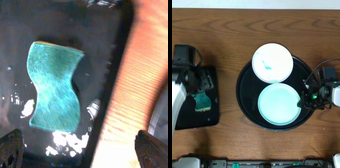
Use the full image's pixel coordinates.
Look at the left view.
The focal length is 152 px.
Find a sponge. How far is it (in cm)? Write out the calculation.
Location: (55, 89)
Edge pixels: (50, 131), (56, 44)
Size in the image = √((56 - 50)² + (131 - 44)²) = 87 px
True size ≈ 11.5 cm
Depth = focal length × true size / size in the image = 152 × 11.5 / 87 = 20.1 cm
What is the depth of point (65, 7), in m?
0.20
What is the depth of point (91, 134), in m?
0.24
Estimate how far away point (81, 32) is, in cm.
21.0
